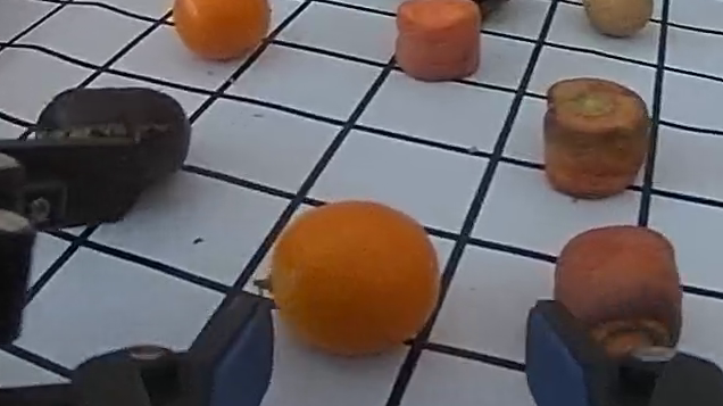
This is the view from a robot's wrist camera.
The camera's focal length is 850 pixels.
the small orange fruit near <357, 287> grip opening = 36mm
